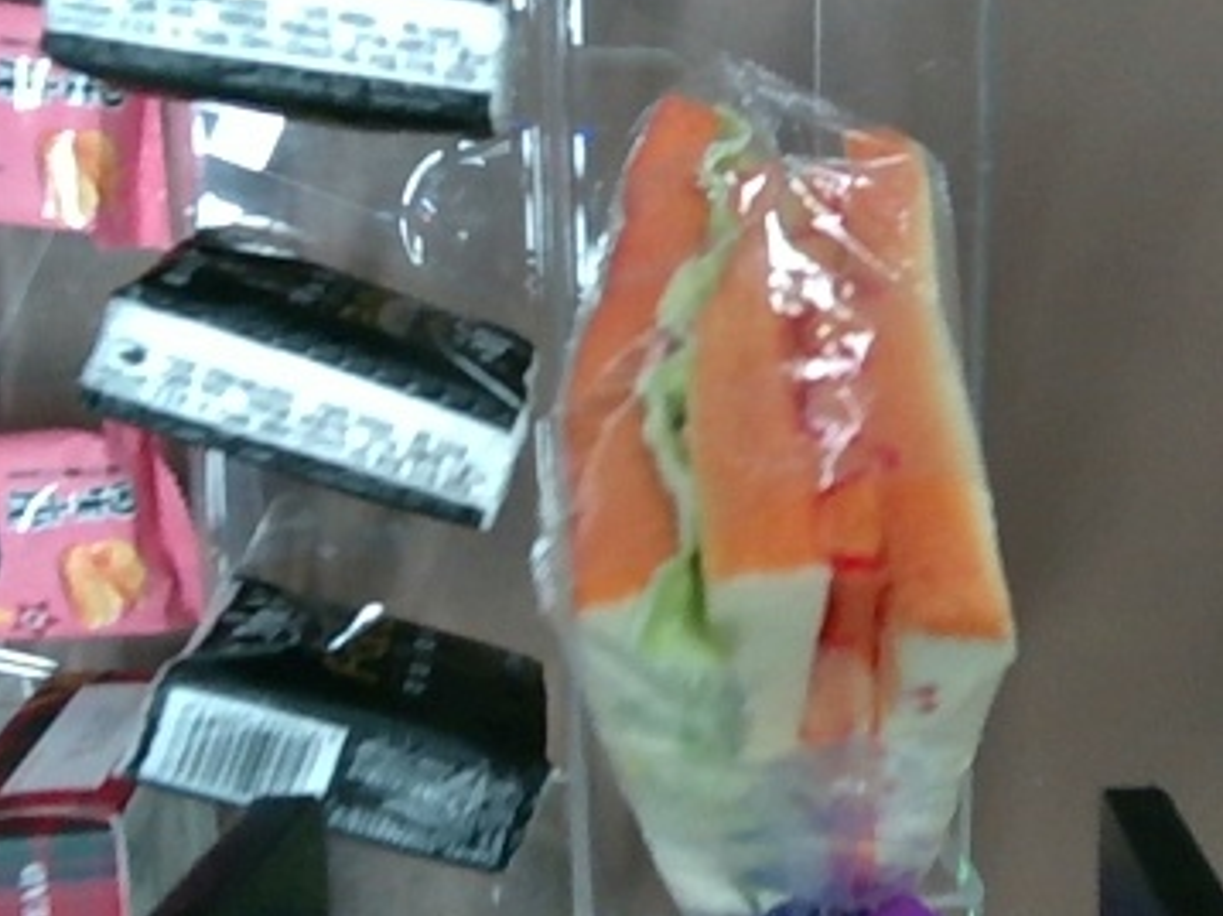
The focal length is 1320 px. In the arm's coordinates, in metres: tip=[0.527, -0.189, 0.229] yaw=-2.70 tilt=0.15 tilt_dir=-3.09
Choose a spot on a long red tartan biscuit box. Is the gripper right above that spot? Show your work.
Long red tartan biscuit box: at (46, 859)
Going straight down, the gripper lands at: (721, 776)
Gap right in the picture ≈ -0.134 m
Gap up in the picture ≈ -0.069 m
Picture right, in the arm's axes = (cos(yaw), sin(yaw)) = (cos(-2.70), sin(-2.70)) = (-0.904, -0.427)
Picture up, in the arm's axes = (-sin(yaw), cos(yaw)) = (0.427, -0.904)
Move = gap right × picture right + gap up × picture up = -0.134 × (-0.904, -0.427) + (-0.069) × (0.427, -0.904) = (0.092, 0.120) m
Goal = tip + move = (0.527, -0.189) + (0.092, 0.120) = (0.619, -0.069) m
Distance to move = √(0.092² + 0.120²) = 0.151 m
Lined up (within 0.02 m)? 0.151 ≥ 0.02, so no
